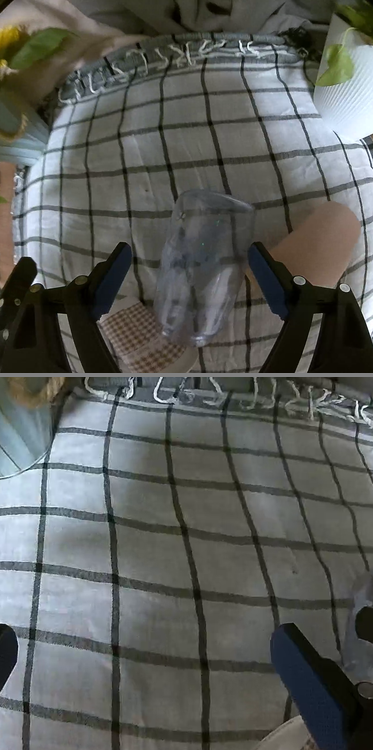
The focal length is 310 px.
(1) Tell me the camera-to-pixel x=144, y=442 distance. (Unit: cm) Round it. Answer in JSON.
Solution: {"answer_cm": 29}
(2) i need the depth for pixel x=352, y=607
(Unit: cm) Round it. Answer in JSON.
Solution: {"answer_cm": 24}
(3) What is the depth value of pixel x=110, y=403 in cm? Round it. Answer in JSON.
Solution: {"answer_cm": 31}
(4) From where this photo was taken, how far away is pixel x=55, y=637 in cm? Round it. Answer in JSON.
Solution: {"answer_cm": 20}
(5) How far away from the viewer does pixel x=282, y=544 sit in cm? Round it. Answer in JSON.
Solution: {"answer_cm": 26}
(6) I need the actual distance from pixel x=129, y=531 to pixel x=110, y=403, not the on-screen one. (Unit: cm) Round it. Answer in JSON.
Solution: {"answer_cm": 17}
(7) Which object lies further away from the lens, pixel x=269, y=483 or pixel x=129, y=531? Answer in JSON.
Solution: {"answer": "pixel x=269, y=483"}
